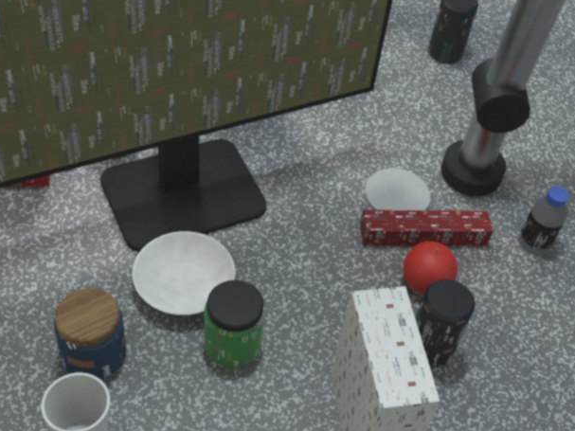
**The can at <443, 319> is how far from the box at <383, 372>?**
18 centimeters

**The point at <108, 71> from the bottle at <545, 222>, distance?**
65 centimeters

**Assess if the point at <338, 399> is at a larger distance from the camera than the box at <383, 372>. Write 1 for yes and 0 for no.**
1

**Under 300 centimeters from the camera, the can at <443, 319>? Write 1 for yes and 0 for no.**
1

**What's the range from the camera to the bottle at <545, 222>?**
125 centimeters

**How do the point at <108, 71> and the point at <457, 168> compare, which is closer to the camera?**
the point at <108, 71>

